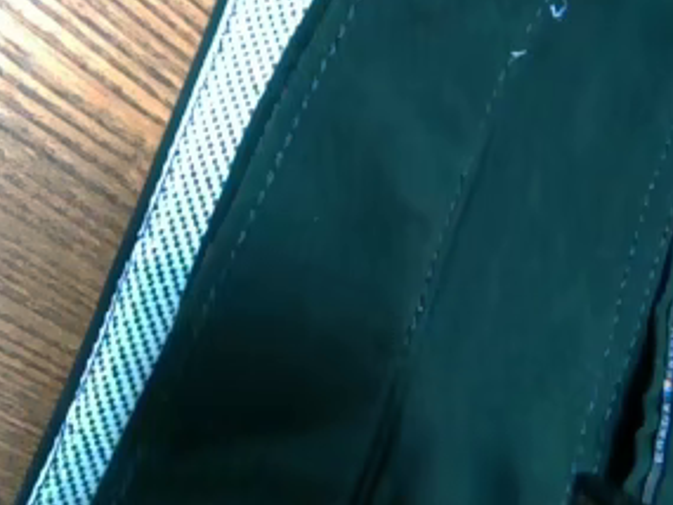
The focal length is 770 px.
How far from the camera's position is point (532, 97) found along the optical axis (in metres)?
0.163

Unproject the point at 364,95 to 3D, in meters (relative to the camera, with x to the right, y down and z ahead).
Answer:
(0.005, -0.030, 0.144)

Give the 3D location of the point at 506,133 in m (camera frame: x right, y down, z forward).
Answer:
(0.035, -0.025, 0.160)

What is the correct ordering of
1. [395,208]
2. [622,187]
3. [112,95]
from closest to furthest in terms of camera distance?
[112,95] → [395,208] → [622,187]

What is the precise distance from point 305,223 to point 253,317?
0.020m

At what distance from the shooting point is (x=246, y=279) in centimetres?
13.9

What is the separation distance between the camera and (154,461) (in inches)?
5.39

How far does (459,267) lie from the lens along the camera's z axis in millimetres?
159

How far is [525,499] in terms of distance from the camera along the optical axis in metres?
0.176

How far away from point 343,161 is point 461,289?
0.125 ft

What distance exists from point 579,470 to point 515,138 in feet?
0.261

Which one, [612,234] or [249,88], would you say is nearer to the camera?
[249,88]

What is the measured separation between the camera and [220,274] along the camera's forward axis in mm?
137

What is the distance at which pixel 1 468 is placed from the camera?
4.95 inches

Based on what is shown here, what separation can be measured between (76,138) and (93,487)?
0.199ft

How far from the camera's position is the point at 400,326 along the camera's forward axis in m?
0.154

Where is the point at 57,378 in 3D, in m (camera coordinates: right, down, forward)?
(-0.048, 0.021, 0.128)

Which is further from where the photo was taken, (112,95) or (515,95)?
(515,95)

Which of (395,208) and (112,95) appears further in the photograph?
(395,208)

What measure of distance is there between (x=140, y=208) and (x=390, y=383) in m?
0.061

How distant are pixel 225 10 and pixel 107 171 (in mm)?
34

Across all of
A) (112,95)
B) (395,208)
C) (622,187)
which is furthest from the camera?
(622,187)

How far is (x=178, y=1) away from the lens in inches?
5.04
